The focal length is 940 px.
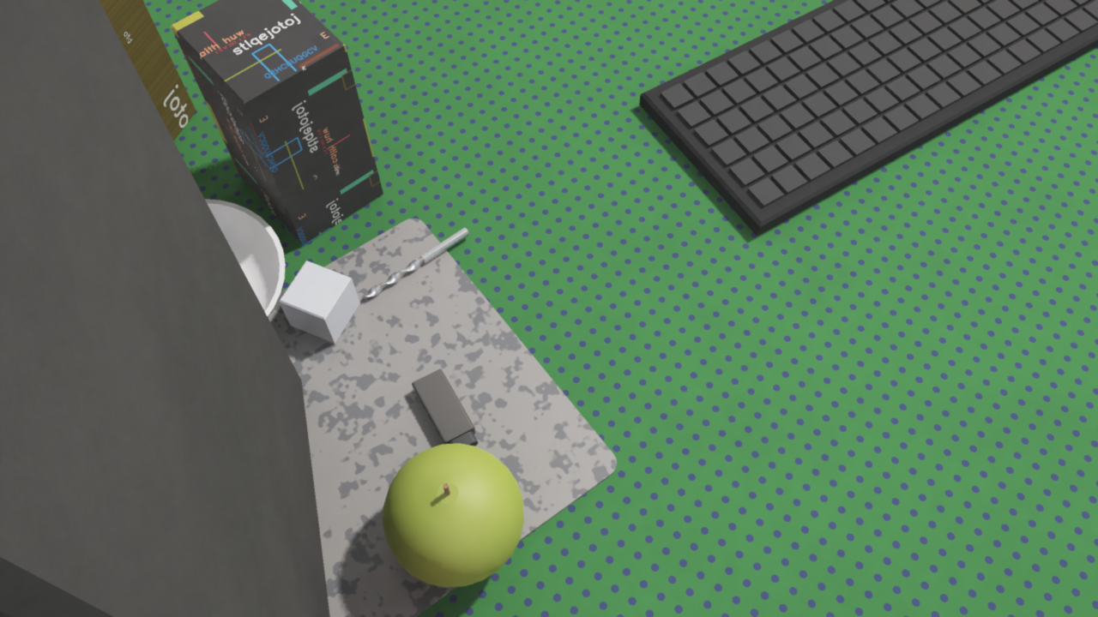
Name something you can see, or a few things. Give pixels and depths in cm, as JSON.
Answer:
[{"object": "block", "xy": [320, 302], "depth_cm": 53.2}]

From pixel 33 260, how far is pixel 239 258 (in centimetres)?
37.5

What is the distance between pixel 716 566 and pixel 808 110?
312mm

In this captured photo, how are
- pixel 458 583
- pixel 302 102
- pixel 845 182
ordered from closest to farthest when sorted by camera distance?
pixel 458 583, pixel 302 102, pixel 845 182

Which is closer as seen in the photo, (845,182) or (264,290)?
(264,290)

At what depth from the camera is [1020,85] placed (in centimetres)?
64.6

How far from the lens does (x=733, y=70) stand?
0.641 metres

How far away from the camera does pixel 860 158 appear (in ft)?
1.990

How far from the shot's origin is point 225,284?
1.294 feet

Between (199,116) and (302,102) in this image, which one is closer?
(302,102)

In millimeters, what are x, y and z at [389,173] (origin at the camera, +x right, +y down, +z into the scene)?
(-105, -89, 619)

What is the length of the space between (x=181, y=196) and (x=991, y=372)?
447mm

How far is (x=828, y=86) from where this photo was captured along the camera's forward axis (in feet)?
2.092

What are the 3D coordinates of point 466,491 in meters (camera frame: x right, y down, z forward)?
(-0.039, 0.086, 0.441)

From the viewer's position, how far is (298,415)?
0.504 m

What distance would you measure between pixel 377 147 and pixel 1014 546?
45.1cm

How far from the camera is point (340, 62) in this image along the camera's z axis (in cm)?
50.3

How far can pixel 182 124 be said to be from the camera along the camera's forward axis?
0.635 m
